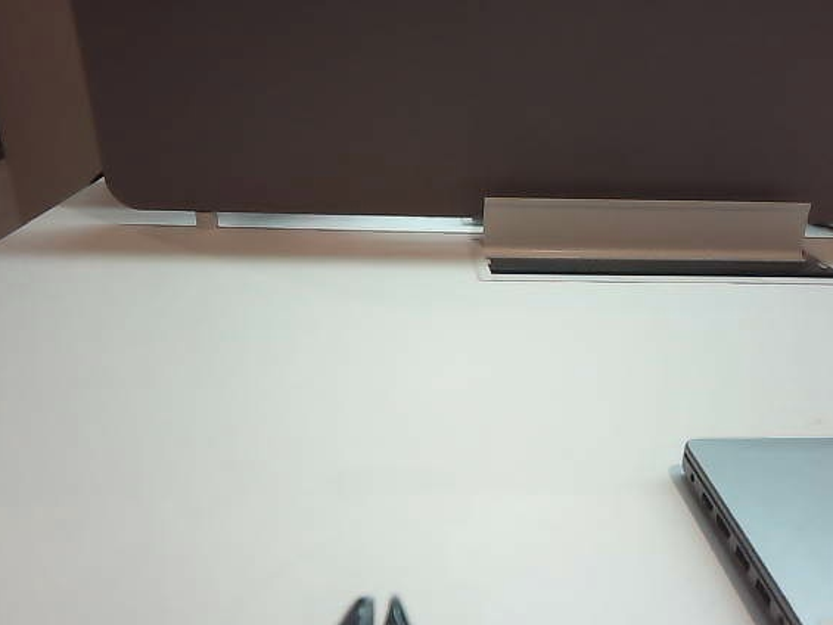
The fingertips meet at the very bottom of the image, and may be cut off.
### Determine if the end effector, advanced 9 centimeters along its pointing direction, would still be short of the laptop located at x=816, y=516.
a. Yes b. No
a

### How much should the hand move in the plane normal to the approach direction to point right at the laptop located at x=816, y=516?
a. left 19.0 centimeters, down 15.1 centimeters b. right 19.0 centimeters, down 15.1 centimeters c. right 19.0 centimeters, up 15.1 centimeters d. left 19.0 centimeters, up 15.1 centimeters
b

